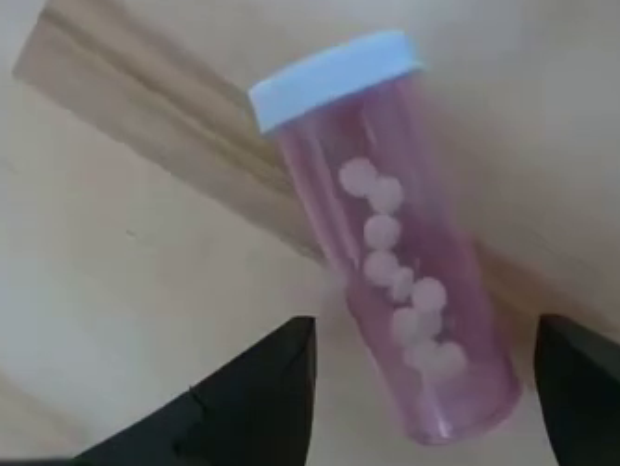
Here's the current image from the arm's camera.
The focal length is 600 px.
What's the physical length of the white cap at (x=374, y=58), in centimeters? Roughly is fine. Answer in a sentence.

Judging from the image, the white cap at (x=374, y=58) is about 3 centimeters long.

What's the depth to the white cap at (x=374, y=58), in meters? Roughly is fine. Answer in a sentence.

The white cap at (x=374, y=58) has a depth from the camera of 0.09 meters.

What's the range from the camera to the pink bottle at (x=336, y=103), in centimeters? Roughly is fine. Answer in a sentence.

The camera is separated from the pink bottle at (x=336, y=103) by 9 centimeters.

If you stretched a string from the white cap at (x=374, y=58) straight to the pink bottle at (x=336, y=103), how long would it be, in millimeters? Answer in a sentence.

The distance separating the white cap at (x=374, y=58) and the pink bottle at (x=336, y=103) is roughly 9 millimeters.

